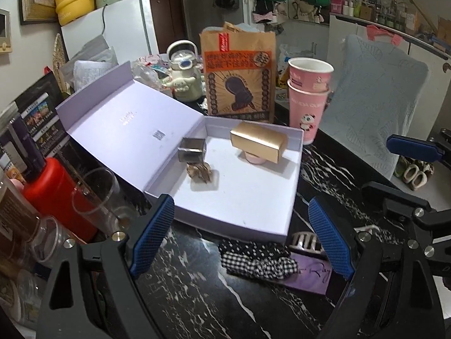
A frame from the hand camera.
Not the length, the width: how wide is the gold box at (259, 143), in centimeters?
Around 5.7 cm, I'd say.

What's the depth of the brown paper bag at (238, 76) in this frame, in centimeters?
Looks like 38.7 cm.

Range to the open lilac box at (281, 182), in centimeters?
Looks like 34.1 cm.

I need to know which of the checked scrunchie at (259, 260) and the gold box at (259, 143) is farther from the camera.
It would be the gold box.

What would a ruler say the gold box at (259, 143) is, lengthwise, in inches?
It measures roughly 4.2 in.

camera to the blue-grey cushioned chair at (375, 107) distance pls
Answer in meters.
0.694 m, roughly.

